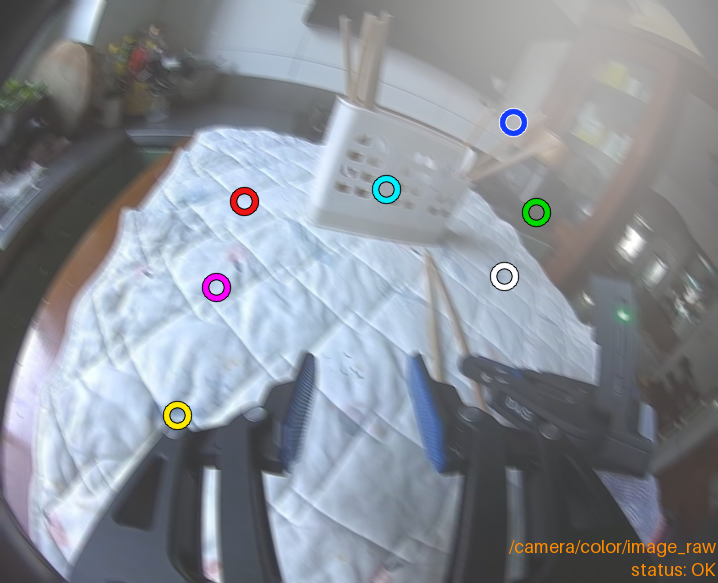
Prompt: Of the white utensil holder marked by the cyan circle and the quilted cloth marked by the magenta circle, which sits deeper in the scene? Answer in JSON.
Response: {"value": "white utensil holder"}

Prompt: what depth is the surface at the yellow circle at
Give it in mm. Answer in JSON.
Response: {"value_mm": 125}

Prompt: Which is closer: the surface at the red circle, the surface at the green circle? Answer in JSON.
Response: {"value": "surface at the red circle"}

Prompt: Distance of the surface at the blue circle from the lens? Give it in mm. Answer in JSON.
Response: {"value_mm": 1075}

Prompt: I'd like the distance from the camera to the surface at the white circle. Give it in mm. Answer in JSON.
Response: {"value_mm": 411}

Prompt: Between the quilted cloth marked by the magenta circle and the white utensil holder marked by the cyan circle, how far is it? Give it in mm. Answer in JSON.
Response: {"value_mm": 205}

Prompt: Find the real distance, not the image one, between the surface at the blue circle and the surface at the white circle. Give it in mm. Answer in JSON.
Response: {"value_mm": 1202}

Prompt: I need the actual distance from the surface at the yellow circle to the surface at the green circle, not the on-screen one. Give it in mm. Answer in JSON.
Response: {"value_mm": 1225}

